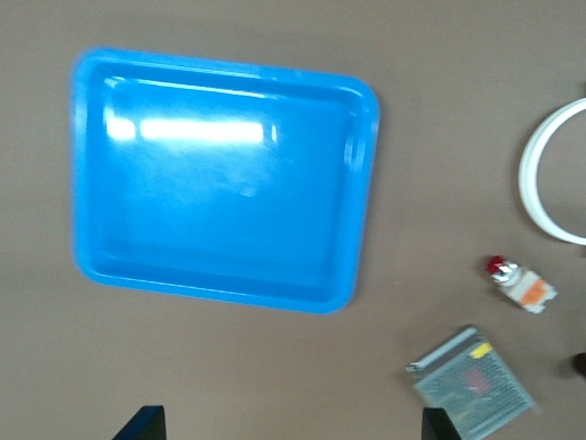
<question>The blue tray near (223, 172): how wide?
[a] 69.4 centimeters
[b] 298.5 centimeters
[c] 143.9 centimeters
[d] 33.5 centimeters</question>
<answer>d</answer>
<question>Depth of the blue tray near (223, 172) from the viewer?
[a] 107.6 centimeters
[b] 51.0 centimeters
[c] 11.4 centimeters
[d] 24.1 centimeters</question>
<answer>b</answer>
